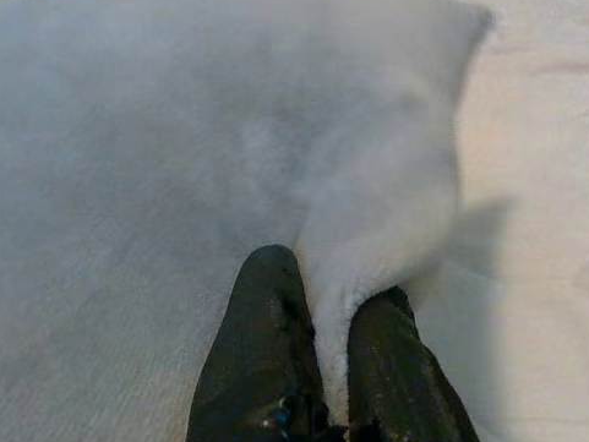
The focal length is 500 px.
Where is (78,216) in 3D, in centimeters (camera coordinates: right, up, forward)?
(-4.3, 0.1, 9.7)

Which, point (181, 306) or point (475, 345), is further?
point (475, 345)

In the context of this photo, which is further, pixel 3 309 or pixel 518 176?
pixel 518 176

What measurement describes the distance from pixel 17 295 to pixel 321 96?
78 mm

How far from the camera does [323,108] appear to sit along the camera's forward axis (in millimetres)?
119

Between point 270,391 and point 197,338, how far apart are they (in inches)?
1.13

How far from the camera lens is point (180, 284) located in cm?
9.3

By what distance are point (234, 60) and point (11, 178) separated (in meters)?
0.057

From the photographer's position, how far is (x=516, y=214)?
1.268 ft

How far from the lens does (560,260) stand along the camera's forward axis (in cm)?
33.3

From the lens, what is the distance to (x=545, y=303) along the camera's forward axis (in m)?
0.309

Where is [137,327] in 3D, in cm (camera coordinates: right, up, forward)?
(-2.8, -1.9, 8.6)

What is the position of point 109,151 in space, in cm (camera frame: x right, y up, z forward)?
(-4.0, 1.5, 10.6)

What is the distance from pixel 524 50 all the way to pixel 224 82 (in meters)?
0.618

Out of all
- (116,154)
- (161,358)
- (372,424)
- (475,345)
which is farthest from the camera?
(475,345)

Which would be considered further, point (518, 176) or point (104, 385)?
point (518, 176)

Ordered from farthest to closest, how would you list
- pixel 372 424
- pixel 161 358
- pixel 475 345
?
pixel 475 345, pixel 161 358, pixel 372 424

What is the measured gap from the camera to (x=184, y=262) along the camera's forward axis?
96mm

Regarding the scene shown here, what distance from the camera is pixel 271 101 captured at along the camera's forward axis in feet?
0.391

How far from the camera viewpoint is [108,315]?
0.086 metres

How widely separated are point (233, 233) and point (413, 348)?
0.153ft

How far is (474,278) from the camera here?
1.136 ft

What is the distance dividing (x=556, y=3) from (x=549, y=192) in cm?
45.4
